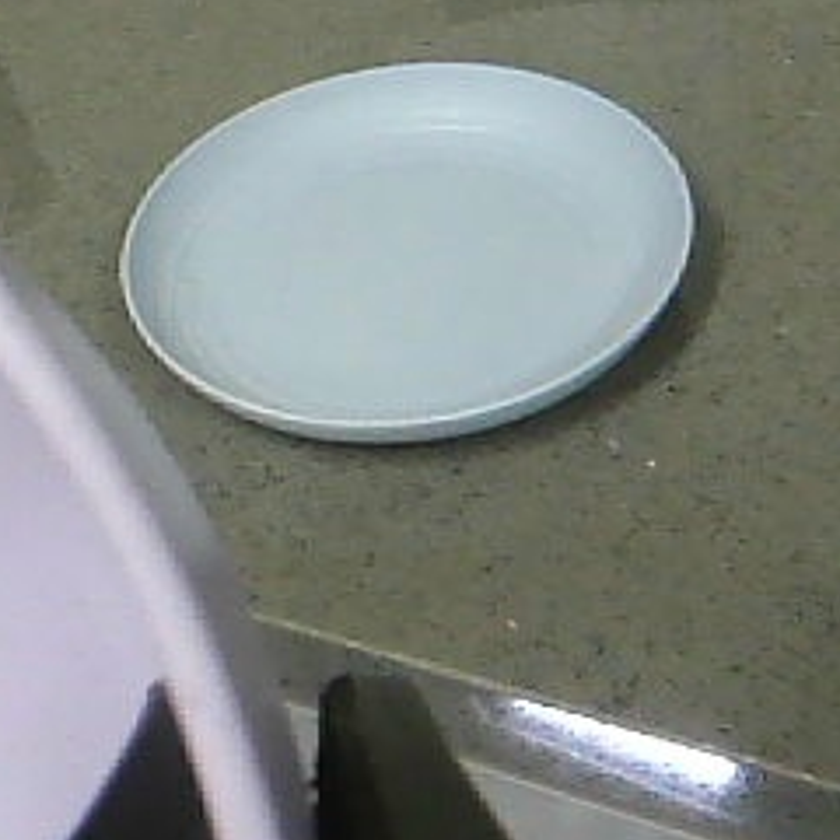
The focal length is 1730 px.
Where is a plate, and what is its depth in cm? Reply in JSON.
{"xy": [404, 253], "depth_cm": 70.5}
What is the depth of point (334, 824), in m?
0.10
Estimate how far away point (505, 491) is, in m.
0.61
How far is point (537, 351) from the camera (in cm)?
65.0
